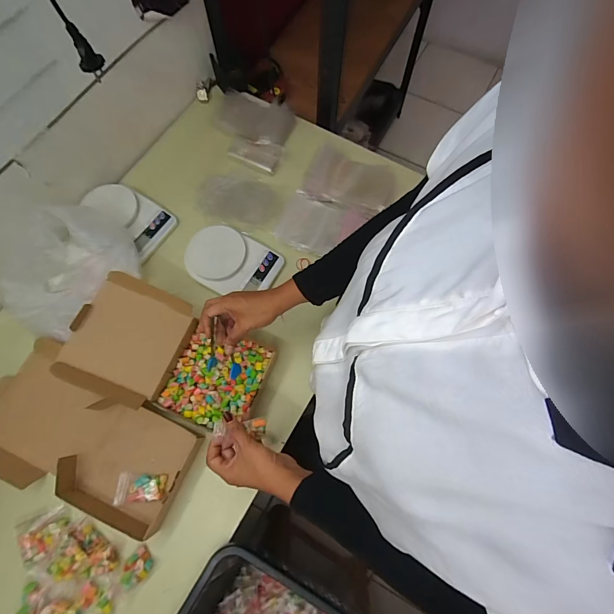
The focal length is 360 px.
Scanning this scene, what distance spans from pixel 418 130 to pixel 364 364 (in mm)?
1717

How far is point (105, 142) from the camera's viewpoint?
2.345 ft

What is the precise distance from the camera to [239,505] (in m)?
0.587

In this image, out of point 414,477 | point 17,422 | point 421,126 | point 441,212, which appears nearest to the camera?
point 414,477

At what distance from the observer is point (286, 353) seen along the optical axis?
0.656m

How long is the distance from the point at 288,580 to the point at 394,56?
1.719 meters

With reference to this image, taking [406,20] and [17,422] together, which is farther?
[406,20]

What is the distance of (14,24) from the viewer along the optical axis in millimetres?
490

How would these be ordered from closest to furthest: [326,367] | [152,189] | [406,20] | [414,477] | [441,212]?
[414,477] → [441,212] → [326,367] → [152,189] → [406,20]

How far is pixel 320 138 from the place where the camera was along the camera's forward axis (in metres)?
0.799

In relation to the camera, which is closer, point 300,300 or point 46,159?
point 300,300

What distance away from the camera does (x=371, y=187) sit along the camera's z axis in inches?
28.83

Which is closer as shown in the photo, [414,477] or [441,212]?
[414,477]

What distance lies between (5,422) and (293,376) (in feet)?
1.633

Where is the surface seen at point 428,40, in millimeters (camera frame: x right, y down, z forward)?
(521, -1146, 1552)

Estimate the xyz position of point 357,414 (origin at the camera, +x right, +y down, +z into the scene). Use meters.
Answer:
(0.041, 0.086, 0.289)

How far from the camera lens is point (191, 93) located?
0.830m

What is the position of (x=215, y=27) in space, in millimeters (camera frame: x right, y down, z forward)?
(-233, -710, 917)

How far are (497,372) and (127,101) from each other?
32.45 inches

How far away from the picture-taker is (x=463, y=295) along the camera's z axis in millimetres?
235

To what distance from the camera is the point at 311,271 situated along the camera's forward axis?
1.802 feet

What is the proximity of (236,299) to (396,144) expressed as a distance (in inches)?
56.59

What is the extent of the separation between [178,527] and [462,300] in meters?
0.574
